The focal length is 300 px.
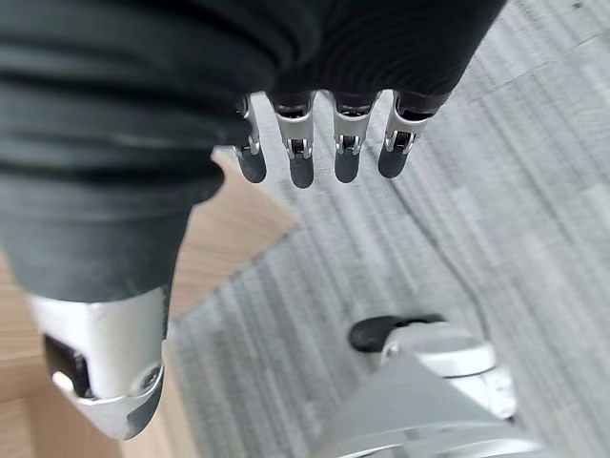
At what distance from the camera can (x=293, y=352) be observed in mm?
626

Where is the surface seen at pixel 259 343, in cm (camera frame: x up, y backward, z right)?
(-21.6, -64.7, -6.6)

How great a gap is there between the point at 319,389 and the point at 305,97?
604 millimetres

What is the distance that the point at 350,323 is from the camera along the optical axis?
1.991 feet

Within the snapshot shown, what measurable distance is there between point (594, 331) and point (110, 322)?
730mm

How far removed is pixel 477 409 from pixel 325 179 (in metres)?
0.551

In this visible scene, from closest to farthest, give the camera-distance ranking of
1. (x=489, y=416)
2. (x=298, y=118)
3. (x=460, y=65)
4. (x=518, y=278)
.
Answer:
(x=460, y=65), (x=298, y=118), (x=489, y=416), (x=518, y=278)

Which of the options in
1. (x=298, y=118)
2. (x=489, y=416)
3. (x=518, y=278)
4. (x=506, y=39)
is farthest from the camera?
(x=506, y=39)

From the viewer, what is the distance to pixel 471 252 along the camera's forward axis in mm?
576

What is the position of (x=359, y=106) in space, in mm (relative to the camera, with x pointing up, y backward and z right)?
(57, -125, 29)

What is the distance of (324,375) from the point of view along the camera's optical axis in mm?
603

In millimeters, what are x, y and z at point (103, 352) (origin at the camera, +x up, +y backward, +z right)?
(-24, -65, -41)

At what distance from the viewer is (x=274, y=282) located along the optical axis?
0.660m

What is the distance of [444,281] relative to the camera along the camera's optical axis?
22.74 inches

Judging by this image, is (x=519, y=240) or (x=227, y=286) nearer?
(x=519, y=240)

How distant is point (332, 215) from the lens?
653 millimetres

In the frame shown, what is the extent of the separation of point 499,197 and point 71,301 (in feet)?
2.287

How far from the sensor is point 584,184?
1.808ft

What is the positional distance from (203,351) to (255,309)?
0.155 meters

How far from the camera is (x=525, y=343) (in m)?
0.530

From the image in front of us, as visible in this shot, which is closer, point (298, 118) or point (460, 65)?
point (460, 65)

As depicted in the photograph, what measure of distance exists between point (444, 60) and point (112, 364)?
108 mm

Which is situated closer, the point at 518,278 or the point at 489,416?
the point at 489,416
